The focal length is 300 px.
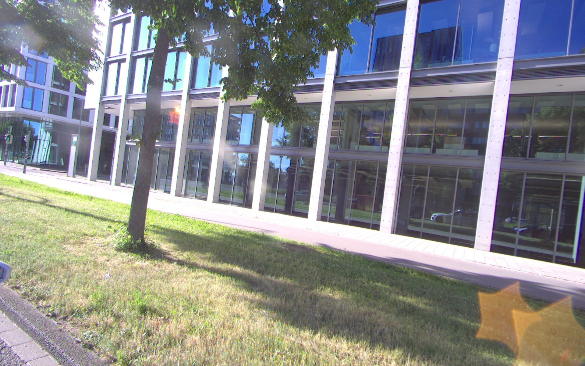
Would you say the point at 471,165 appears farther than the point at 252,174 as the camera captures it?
No

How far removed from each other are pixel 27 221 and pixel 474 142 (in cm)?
1604

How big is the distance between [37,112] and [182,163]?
3248 centimetres

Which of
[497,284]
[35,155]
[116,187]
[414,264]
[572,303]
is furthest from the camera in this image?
[35,155]

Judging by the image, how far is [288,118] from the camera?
19.6 ft

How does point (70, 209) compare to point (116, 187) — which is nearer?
point (70, 209)

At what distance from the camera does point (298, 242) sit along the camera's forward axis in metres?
8.97

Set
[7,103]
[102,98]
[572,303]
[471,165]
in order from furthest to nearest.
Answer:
[7,103], [102,98], [471,165], [572,303]

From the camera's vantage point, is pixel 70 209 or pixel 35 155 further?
pixel 35 155

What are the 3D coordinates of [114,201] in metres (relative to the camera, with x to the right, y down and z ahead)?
(-8.49, 0.48, 14.22)

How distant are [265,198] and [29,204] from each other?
1084 centimetres

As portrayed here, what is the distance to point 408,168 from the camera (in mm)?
16636

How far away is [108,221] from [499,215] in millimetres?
14743

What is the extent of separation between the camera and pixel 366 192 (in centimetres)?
2649

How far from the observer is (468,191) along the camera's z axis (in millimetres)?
13761

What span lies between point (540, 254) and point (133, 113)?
3122 cm

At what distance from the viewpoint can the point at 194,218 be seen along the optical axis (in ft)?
38.9

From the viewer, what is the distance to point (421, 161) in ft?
48.2

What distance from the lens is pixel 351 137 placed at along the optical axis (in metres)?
18.4

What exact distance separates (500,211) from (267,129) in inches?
477

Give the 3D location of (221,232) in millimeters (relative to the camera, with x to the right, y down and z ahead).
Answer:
(-2195, 1201, 9069)

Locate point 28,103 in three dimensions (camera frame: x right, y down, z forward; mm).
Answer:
(-34477, -10913, 39054)

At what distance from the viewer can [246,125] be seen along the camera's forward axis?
69.9 feet
